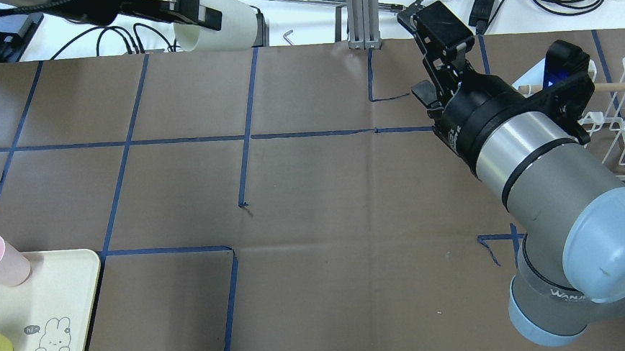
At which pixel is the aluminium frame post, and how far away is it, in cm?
(363, 7), 97.4 cm
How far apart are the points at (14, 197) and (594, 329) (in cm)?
107.3
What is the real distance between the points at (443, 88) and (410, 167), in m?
0.477
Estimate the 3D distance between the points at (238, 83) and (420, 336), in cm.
64.8
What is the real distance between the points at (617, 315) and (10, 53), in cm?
143.3
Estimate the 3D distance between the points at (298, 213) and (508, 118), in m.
0.561
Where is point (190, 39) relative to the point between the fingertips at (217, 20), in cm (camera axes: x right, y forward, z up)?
-4.5, 3.9, -0.6
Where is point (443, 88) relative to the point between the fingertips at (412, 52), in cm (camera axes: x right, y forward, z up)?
2.2, -6.7, -5.9
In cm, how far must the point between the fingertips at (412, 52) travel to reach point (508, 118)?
17.3
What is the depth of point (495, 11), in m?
1.198
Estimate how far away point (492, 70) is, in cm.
103.1
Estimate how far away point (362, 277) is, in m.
0.858
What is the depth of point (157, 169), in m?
0.979
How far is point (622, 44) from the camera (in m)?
1.040
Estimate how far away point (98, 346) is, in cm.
83.2
